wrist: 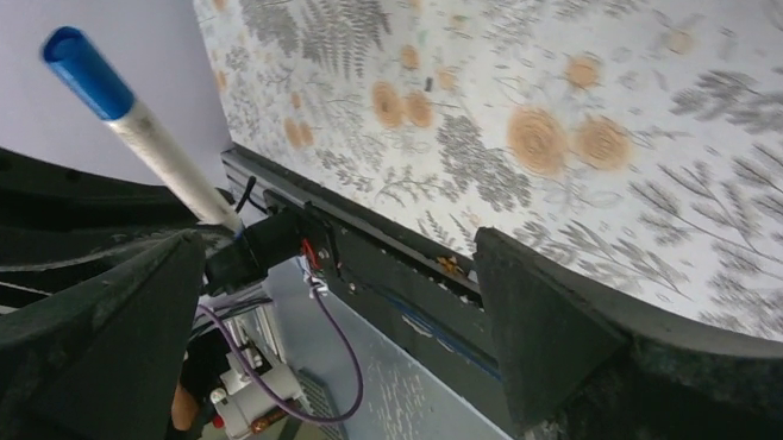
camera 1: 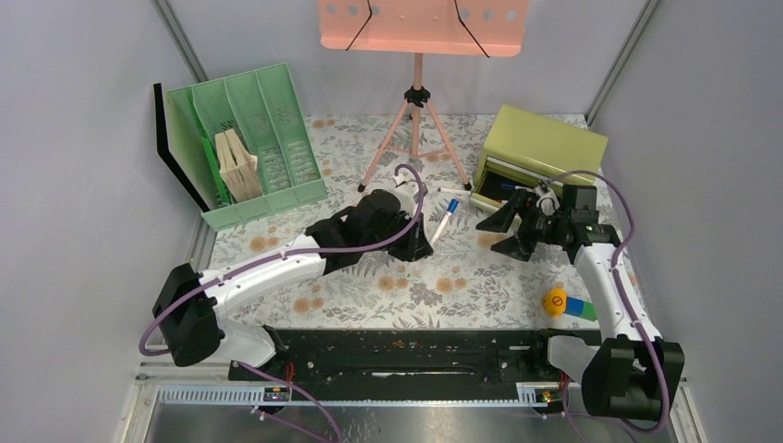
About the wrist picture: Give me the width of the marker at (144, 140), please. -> 0.6 inches
